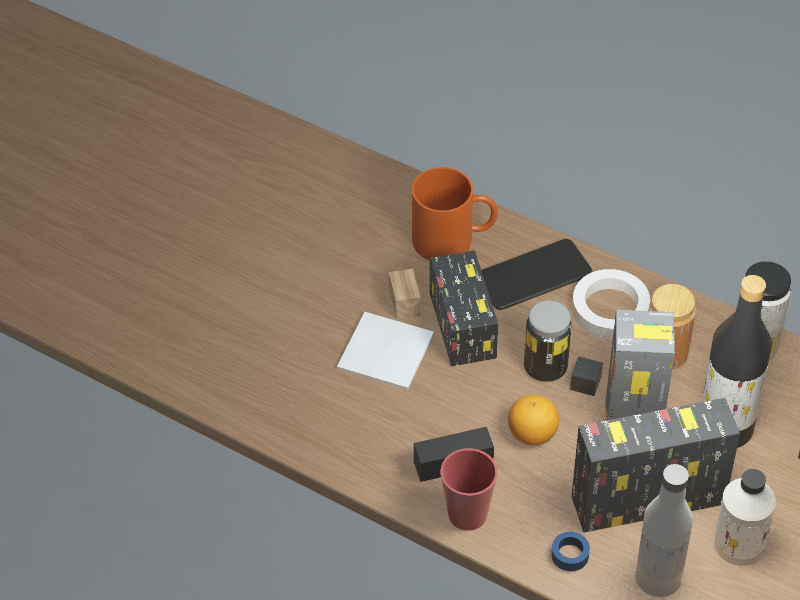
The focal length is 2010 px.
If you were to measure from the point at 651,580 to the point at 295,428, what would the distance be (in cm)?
53.3

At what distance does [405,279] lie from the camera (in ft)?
9.364

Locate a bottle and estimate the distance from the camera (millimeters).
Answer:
[741, 359], 2565 millimeters

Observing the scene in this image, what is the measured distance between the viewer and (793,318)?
373.4 cm

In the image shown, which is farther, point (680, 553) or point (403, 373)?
point (403, 373)

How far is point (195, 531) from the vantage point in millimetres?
3447

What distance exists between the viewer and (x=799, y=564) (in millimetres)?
2595

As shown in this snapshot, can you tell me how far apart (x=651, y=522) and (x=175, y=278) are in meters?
0.834

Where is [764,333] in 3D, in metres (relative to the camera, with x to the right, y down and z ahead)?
(0.465, 0.043, 2.564)

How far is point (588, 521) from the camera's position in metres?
2.610

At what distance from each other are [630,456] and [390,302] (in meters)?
0.512

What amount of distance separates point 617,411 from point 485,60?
164.5 cm

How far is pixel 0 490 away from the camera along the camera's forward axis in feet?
11.499

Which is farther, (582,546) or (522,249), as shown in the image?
(522,249)

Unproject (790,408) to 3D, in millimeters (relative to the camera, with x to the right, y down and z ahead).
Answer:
(535, 149, 2754)

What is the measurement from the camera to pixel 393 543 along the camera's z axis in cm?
342.8

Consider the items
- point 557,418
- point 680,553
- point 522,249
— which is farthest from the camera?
point 522,249

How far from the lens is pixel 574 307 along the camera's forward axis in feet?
9.339
